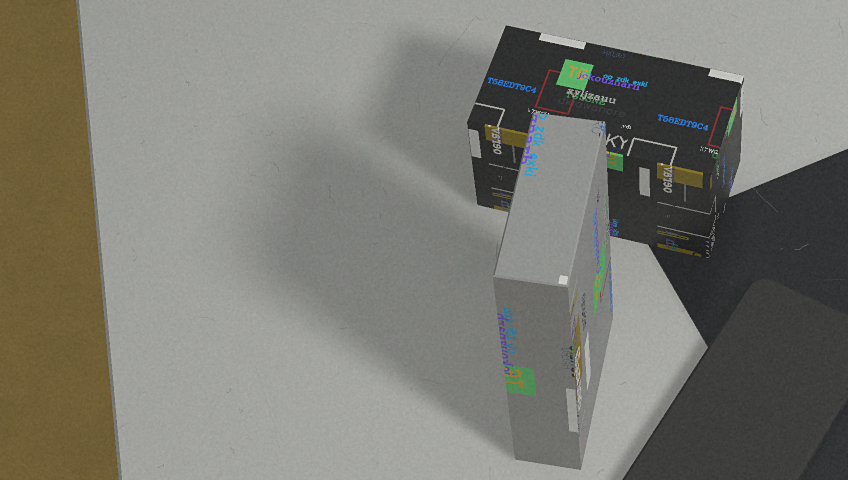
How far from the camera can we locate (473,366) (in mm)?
1165

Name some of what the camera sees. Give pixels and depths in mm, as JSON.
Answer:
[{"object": "box", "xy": [646, 127], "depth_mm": 1141}]

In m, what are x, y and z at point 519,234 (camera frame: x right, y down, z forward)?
(0.041, -0.002, 1.003)

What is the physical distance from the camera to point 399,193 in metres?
1.227

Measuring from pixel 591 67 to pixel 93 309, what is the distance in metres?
0.858

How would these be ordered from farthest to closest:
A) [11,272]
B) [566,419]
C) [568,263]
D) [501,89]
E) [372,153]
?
1. [11,272]
2. [372,153]
3. [501,89]
4. [566,419]
5. [568,263]

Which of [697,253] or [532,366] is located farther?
[697,253]

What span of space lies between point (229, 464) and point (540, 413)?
0.165 meters

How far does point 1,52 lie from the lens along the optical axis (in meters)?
2.090

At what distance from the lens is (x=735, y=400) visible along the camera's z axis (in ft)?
3.705

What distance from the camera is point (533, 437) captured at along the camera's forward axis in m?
1.109

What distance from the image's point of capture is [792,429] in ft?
3.668

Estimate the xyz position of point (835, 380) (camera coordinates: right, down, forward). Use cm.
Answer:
(20.1, 6.9, 113.0)

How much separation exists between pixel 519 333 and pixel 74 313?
0.961m

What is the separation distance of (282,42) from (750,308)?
12.25 inches

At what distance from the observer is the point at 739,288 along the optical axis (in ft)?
3.850

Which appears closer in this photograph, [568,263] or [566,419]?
[568,263]

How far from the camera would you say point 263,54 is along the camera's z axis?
1286mm
